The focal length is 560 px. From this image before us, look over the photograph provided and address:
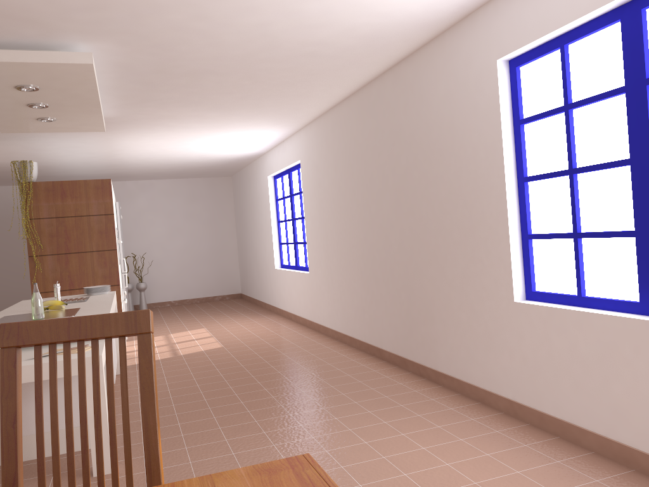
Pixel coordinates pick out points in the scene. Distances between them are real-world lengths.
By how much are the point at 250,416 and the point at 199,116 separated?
327 cm

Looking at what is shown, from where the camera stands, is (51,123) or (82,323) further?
(51,123)

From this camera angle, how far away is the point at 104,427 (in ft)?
9.95

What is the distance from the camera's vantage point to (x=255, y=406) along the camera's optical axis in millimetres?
4038

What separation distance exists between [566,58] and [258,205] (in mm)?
6953

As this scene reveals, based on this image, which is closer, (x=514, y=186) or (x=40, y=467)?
(x=40, y=467)

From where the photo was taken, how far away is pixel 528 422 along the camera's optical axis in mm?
3289

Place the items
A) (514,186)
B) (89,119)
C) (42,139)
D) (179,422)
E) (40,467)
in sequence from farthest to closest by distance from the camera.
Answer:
(42,139) > (89,119) > (179,422) > (514,186) > (40,467)

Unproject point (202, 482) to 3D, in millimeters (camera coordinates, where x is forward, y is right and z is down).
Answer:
(1103, -239, 469)

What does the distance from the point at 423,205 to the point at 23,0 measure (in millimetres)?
2839

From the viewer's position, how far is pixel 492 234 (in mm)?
3486

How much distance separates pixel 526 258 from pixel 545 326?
17.2 inches

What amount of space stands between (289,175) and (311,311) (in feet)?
6.57

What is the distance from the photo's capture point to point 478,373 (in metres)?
3.75

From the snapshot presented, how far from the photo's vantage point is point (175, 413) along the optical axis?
158 inches

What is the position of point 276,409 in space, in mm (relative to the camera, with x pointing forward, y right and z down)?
(3939, -340, 1162)

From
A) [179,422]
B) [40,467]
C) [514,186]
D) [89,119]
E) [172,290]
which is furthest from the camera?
[172,290]

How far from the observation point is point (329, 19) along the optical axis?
11.2 feet

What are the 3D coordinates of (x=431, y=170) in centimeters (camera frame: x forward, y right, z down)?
(410, 78, -53)

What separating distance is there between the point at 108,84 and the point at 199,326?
14.5 ft

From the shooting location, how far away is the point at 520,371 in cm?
334

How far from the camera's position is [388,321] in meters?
5.00

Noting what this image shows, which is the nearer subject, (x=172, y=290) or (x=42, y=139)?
(x=42, y=139)
